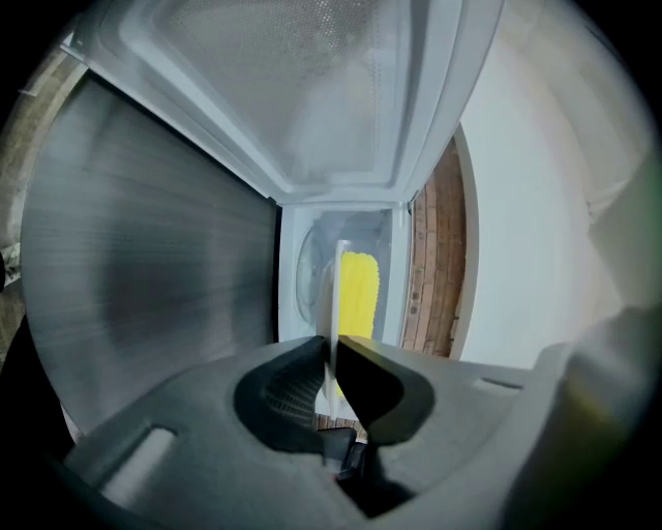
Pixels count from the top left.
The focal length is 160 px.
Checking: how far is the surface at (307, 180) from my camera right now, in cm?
20.7

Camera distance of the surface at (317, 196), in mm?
245

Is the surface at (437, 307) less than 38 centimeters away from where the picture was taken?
No.

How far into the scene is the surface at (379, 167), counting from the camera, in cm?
16.6

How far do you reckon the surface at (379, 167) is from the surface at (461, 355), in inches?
33.4

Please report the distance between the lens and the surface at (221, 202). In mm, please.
171

